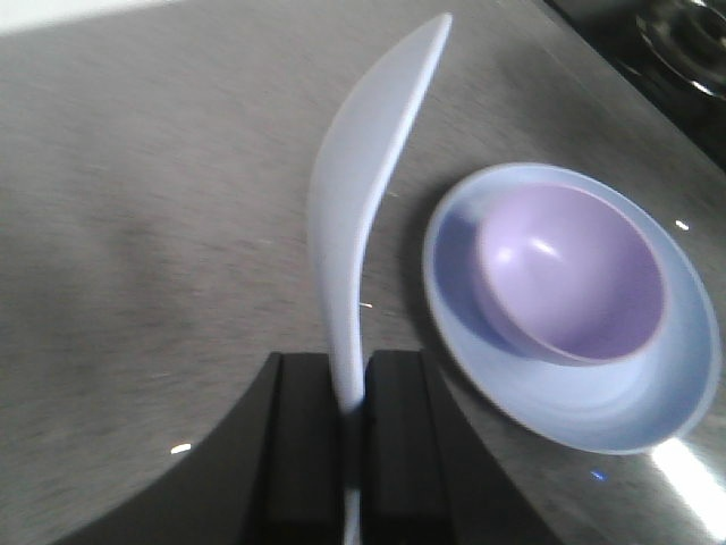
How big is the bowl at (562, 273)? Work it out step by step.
Actual size ≈ 13.2 cm
Opposite edges: (472, 259), (665, 291)
Size in the image = √((665 − 472)² + (291 − 259)²) = 196 px
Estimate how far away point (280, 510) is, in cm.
7.5
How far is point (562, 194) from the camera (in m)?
0.41
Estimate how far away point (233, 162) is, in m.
0.43
